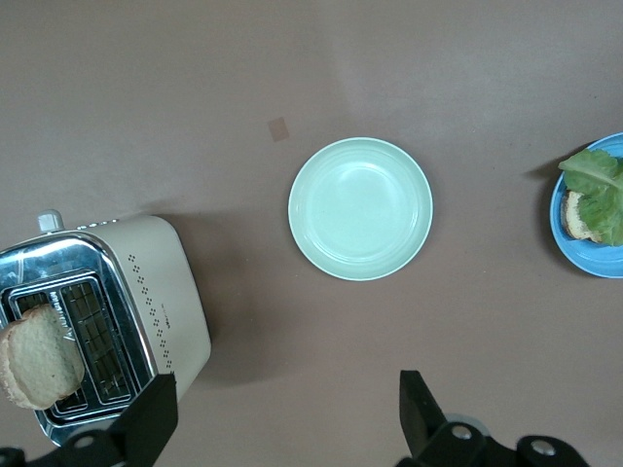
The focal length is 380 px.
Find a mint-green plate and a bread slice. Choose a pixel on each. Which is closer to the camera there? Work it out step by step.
Mint-green plate: pixel (360, 208), depth ≈ 53.8 cm
Bread slice: pixel (42, 367), depth ≈ 39.1 cm
Compare the depths: 39.1 < 53.8
Closer to the camera: bread slice
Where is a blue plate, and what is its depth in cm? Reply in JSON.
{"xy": [600, 260], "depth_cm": 52.8}
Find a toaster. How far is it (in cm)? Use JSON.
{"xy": [115, 277], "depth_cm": 39.1}
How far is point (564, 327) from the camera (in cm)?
56.0
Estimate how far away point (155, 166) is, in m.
0.551
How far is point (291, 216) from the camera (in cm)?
53.0
